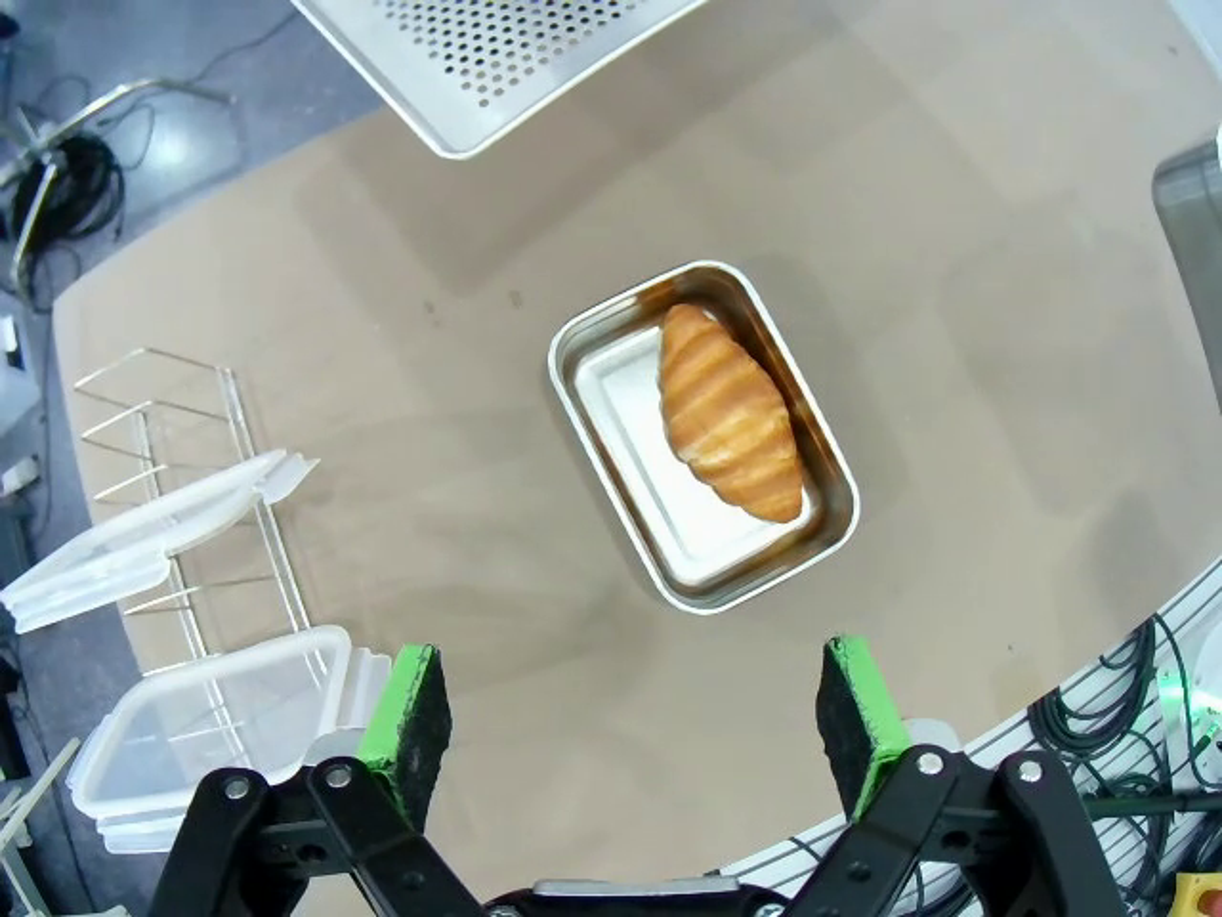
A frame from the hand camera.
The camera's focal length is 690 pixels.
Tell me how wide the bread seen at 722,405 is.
About 0.070 metres.
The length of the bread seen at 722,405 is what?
About 0.120 metres.
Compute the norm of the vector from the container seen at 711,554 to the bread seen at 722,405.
About 0.097 metres.
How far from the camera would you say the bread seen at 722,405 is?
About 0.390 metres.
